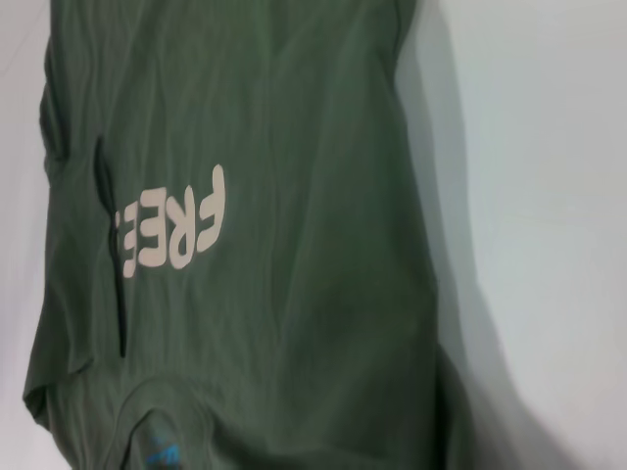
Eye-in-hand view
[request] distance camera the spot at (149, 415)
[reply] Maybe 40.0 cm.
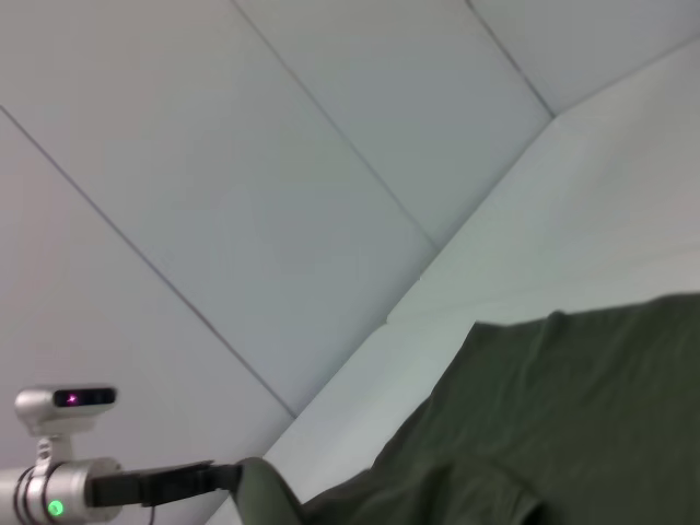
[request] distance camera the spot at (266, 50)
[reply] Maybe 106.4 cm.
